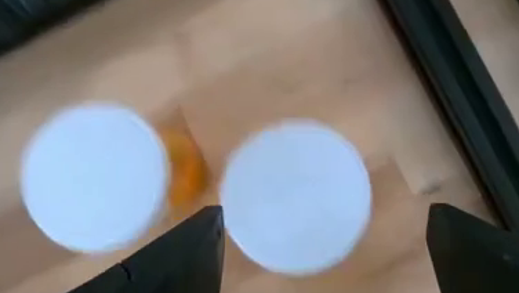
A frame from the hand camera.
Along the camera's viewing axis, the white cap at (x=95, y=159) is 136 millimetres out.
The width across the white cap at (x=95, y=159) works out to 45 millimetres.
